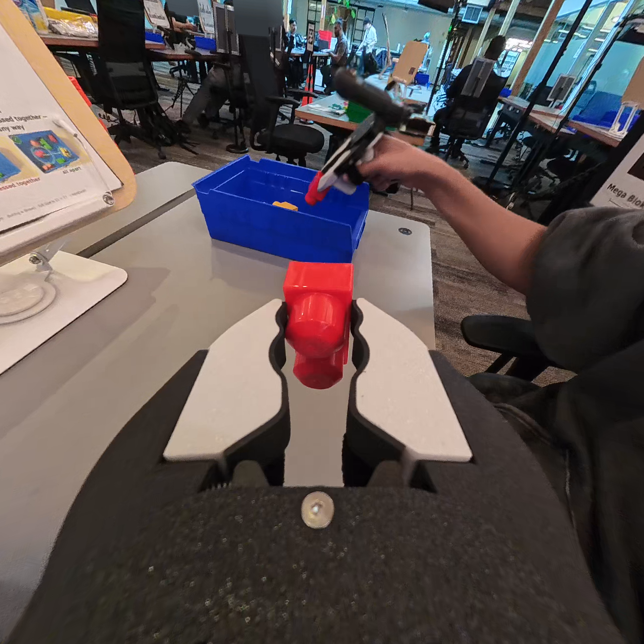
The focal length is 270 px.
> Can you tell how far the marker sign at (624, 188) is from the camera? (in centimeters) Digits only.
52.2
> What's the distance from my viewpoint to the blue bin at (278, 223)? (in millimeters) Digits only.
463
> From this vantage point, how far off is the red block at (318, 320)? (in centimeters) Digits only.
11.2
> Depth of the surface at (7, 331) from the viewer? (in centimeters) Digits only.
32.7
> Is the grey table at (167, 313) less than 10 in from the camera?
no
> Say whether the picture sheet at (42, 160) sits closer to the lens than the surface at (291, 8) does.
yes
